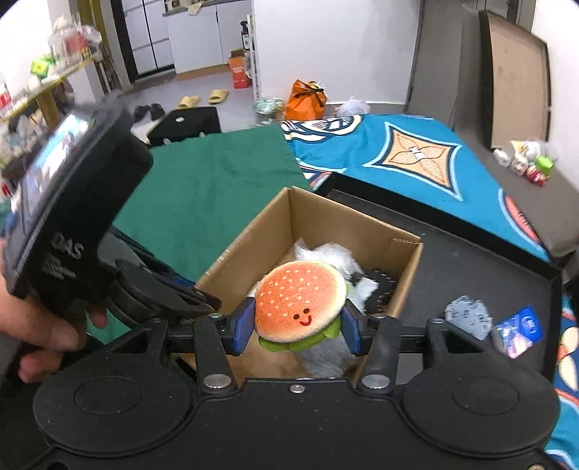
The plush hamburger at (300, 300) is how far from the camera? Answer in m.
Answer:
0.123 meters or so.
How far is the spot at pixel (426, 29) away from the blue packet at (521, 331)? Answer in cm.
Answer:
Just about 150.7 centimeters.
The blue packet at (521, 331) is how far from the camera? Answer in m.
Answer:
It's 0.226 meters away.
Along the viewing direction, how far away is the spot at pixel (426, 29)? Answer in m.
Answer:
That's 0.991 meters.
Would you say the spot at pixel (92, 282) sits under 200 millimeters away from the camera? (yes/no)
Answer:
Yes.
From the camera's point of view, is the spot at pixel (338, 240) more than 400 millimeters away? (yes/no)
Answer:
No.
